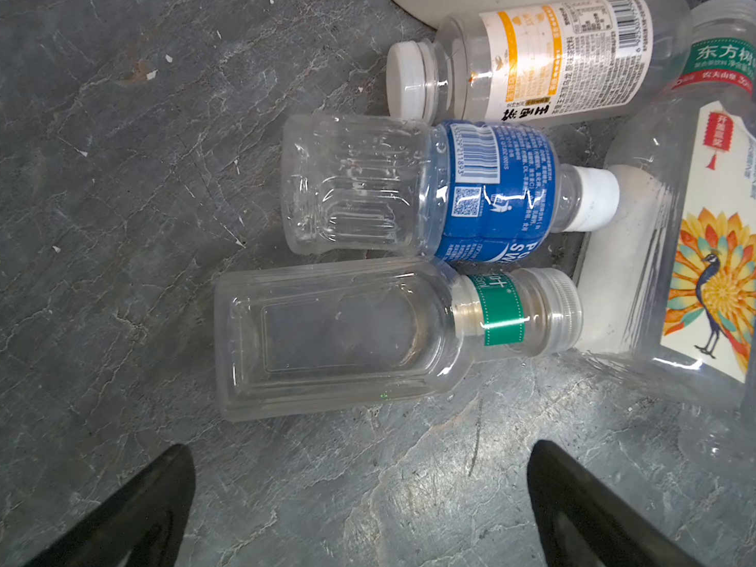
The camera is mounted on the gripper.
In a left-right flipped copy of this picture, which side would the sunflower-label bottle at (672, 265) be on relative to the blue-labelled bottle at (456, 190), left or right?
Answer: Left
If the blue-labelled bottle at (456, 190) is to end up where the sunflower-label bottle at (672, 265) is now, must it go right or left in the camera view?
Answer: Right
